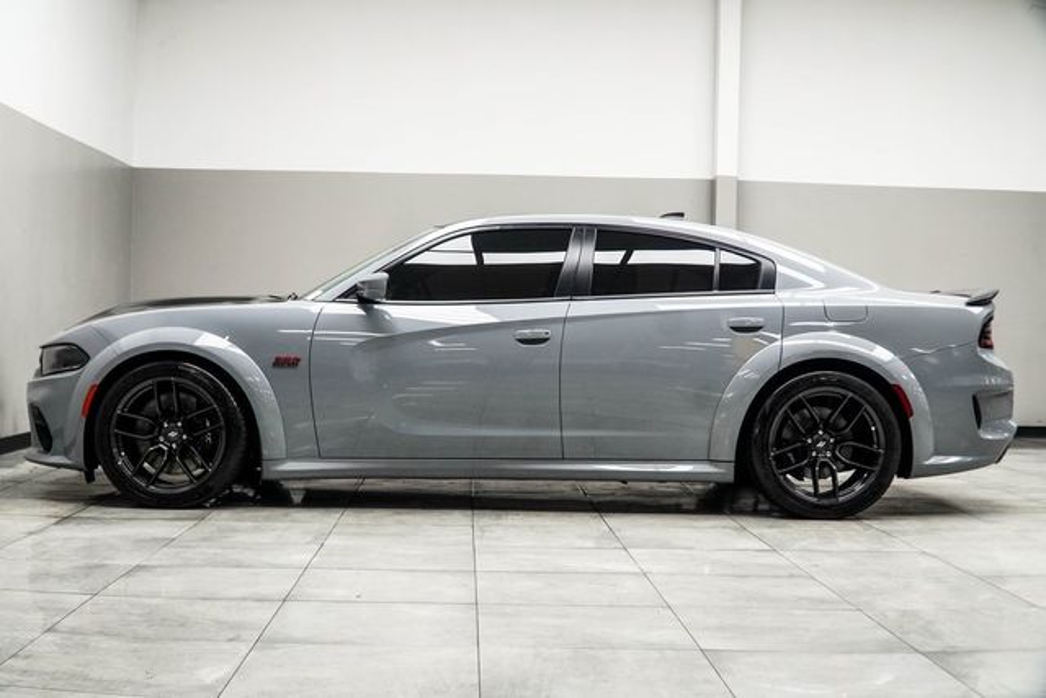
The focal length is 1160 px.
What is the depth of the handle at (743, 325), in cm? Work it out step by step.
Opposite edges: (726, 325), (765, 325)
Real size ≈ 18.1 cm
Size in pixels = 765 - 726 = 39 px
Distance from the camera = focal length * real size / size in pixels = 1160 * 18.1 / 39 = 538.4 cm
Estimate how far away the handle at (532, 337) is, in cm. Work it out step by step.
Opposite edges: (513, 337), (551, 336)
Real size ≈ 18.0 cm
Size in pixels = sqrt((551 - 513)^2 + (337 - 336)^2) = 38 px
Distance from the camera = focal length * real size / size in pixels = 1160 * 18.0 / 38 = 549.5 cm
